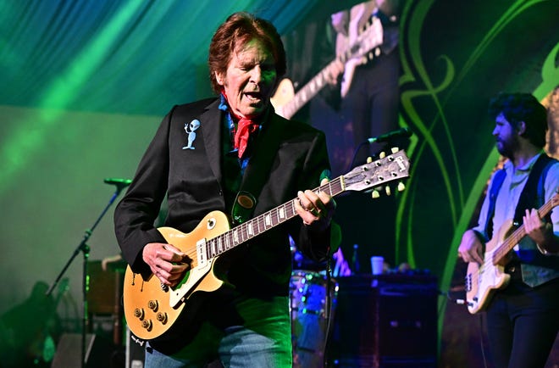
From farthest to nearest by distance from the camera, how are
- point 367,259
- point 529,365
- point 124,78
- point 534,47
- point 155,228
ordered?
point 124,78 > point 367,259 > point 534,47 > point 529,365 > point 155,228

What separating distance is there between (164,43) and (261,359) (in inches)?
248

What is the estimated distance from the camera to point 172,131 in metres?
2.98

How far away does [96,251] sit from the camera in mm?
9953

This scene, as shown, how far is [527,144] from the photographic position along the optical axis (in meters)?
5.01

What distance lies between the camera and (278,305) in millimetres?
2697

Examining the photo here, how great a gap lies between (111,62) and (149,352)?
6.11m

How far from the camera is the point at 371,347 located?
19.8 feet

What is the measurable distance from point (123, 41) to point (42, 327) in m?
3.94

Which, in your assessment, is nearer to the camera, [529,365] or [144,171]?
[144,171]

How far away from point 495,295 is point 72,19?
519 centimetres

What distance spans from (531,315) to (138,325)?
274 cm

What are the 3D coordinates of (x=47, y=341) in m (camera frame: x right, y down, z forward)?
(-2.94, 2.00, 9.40)

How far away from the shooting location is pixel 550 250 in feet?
15.0

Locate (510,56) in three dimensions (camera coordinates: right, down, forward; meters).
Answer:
(1.96, -1.08, 6.28)

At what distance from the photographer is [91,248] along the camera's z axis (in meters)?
9.97

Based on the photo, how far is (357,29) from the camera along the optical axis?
7.56 metres

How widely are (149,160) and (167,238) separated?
33 cm

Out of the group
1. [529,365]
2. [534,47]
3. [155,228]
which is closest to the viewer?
[155,228]

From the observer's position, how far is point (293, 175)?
280cm

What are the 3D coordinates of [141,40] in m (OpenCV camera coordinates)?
(-1.53, -1.60, 8.22)

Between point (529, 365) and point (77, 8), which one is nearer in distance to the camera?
point (529, 365)
